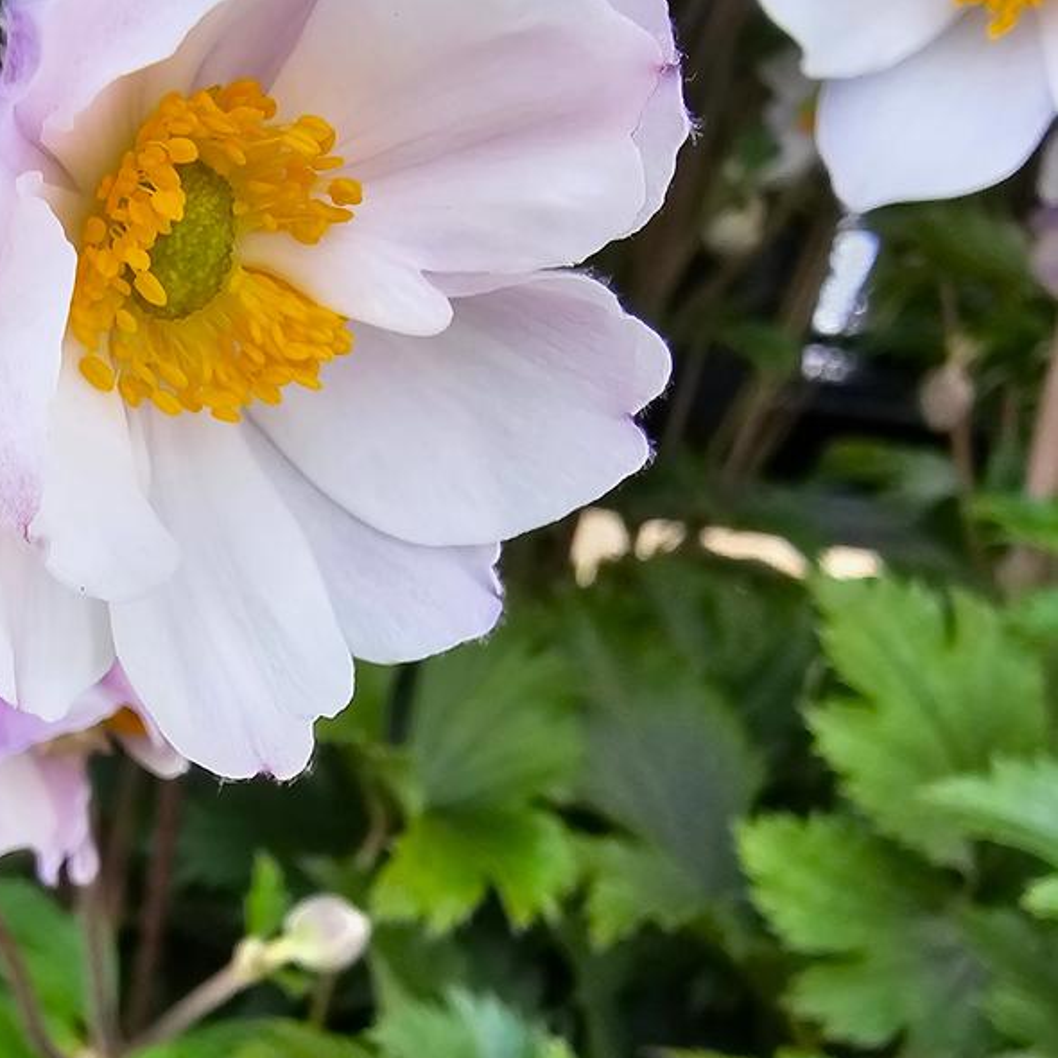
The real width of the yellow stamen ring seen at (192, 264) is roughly 20mm.
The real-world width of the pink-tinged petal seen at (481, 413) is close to 16mm.
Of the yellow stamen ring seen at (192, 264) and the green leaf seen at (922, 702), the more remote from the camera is the green leaf.
